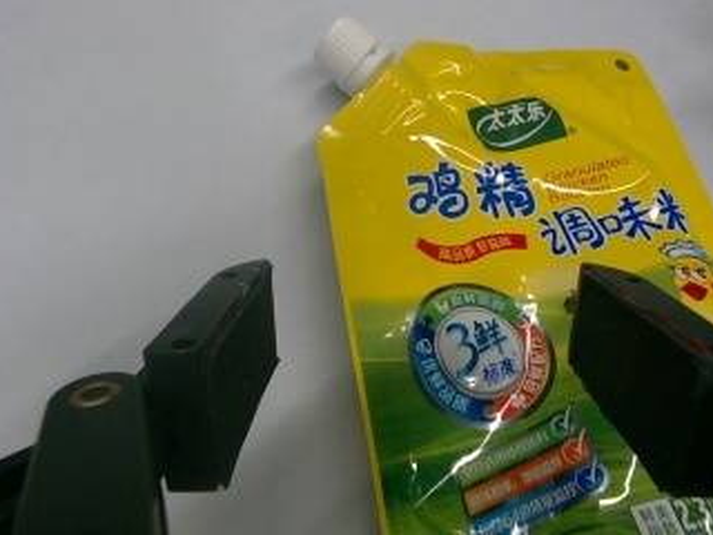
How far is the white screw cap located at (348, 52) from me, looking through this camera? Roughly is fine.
Its depth is about 6 in.
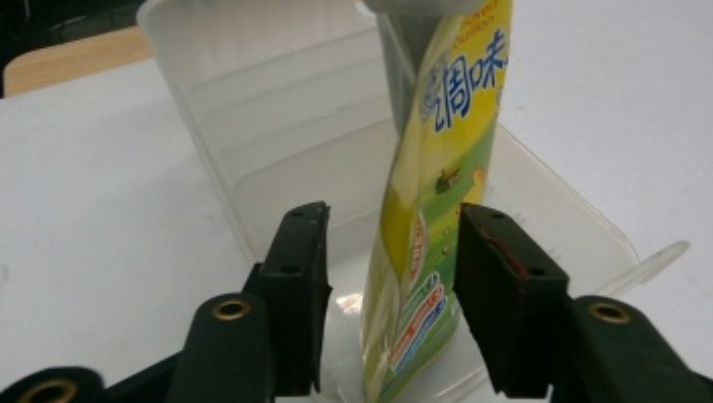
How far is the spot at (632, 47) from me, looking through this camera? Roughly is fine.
Its depth is about 14 in.
